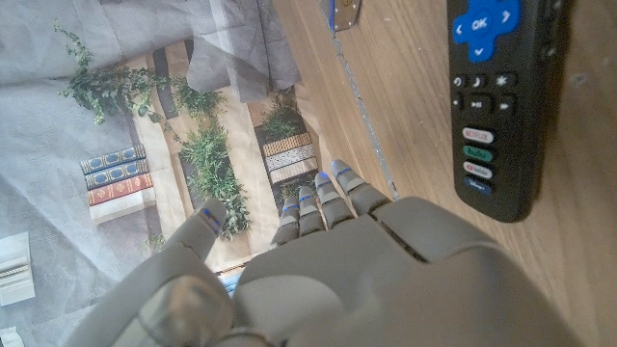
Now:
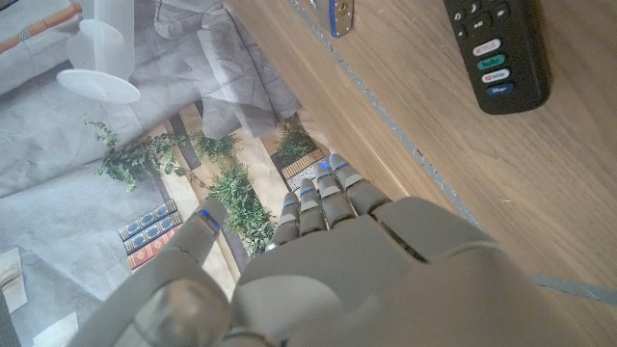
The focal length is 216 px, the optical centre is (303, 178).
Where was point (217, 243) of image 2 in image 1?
[182, 202]
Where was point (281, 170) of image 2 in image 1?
[263, 145]
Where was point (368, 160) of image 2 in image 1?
[350, 165]
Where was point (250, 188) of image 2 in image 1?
[226, 155]
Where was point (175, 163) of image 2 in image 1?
[151, 107]
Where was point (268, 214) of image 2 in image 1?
[239, 187]
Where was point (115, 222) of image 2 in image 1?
[77, 152]
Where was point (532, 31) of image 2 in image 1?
[533, 143]
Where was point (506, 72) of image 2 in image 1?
[489, 173]
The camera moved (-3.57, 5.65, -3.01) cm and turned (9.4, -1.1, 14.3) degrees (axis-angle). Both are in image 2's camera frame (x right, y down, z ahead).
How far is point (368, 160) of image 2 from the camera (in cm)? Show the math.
In image 1: (350, 165)
Lens distortion: small
With the camera's turn undone = (350, 165) rotated by (-9.4, 1.1, -14.3) degrees = (354, 188)
Parallax in y = 188 - 160 = 28 px
Pixels from centre = 188 - 178 = 10 px
Depth = (focal length * move down - pixels from centre * move ahead) / parallax = (216 * 5.65 - 10 * (-3.01)) / 28 = (1220.4 - (-30.1)) / 28 = 1250.5 / 28 = 44.7 cm
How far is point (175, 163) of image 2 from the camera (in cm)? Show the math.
In image 1: (151, 107)
Lens distortion: small
With the camera's turn undone = (151, 107) rotated by (-9.4, 1.1, -14.3) degrees = (153, 182)
Parallax in x = 153 - 175 = -22 px
Pixels from centre = 153 - 303 = -150 px
Depth = (focal length * move right - pixels from centre * move ahead) / parallax = (216 * (-3.57) - (-150) * (-3.01)) / (-22) = (-771.12 - 451.5) / (-22) = -1222.62 / (-22) = 55.6 cm
